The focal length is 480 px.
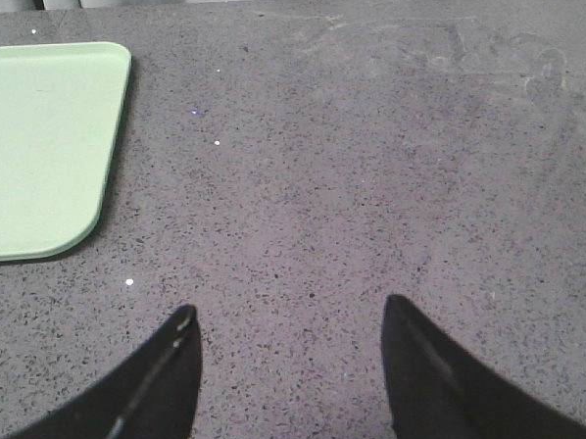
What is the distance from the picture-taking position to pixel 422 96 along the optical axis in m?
0.45

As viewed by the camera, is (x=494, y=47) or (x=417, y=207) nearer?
(x=417, y=207)

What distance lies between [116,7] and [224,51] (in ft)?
0.56

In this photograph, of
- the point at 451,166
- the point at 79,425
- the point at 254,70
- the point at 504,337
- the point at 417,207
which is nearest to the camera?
the point at 79,425

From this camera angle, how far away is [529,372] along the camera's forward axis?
277 mm

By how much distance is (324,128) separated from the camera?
418mm

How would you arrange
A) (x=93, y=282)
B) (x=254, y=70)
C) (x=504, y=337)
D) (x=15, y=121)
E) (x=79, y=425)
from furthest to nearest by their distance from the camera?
(x=254, y=70) → (x=15, y=121) → (x=93, y=282) → (x=504, y=337) → (x=79, y=425)

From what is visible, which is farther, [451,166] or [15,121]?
[15,121]

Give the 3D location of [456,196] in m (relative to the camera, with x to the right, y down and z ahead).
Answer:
(0.123, -0.017, 0.365)

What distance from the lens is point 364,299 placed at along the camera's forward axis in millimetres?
307

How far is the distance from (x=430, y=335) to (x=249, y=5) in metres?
0.56

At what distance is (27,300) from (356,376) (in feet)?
0.68

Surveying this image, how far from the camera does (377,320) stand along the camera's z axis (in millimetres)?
297

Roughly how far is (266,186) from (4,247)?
0.18m

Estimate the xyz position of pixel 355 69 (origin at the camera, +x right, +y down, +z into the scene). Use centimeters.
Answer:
(6.2, -15.1, 48.1)

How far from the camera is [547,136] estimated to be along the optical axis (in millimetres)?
412

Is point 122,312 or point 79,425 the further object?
point 122,312

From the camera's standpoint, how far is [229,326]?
29.3 cm

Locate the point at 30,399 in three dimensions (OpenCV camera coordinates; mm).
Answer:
(-142, 97, 265)

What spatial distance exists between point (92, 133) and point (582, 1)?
57.7 cm

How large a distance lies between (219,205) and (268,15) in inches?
11.83

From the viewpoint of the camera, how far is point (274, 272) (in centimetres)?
31.9

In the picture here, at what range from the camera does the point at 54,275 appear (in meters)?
0.32
